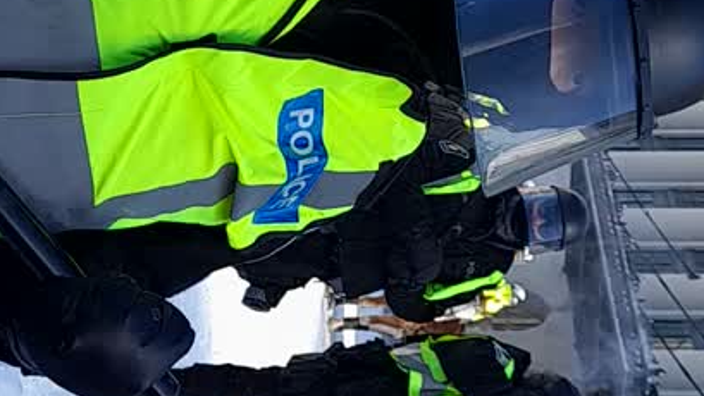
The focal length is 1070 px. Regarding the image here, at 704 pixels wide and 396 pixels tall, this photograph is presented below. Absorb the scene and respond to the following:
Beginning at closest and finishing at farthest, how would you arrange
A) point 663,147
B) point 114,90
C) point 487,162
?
point 114,90 → point 487,162 → point 663,147

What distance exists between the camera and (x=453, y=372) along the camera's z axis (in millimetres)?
5127

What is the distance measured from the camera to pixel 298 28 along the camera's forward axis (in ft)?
7.58

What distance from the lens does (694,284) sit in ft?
49.3

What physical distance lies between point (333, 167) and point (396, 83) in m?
0.26

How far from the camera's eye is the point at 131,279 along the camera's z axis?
7.77ft

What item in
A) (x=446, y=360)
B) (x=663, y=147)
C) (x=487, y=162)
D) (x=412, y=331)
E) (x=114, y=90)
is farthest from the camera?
(x=663, y=147)

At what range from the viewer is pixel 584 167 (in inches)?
590

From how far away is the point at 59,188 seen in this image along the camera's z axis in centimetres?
219

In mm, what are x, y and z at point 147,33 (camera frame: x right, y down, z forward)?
(-389, -313, 2053)

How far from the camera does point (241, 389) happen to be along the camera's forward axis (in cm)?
520

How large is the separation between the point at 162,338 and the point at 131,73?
606mm

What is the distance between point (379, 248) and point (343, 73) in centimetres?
273

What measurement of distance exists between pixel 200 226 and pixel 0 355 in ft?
2.05

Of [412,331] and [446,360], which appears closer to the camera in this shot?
[446,360]

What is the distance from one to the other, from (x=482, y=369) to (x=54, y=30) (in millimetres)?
3527

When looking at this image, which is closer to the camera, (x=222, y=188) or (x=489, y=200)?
(x=222, y=188)

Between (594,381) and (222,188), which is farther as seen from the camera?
(594,381)

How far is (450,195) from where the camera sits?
16.6 feet

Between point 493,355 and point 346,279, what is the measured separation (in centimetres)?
82

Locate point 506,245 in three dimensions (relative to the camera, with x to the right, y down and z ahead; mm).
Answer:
(849, 260, 5815)

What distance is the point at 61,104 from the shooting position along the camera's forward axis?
2057mm

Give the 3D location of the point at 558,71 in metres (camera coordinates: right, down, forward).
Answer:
(0.46, -0.28, 2.37)
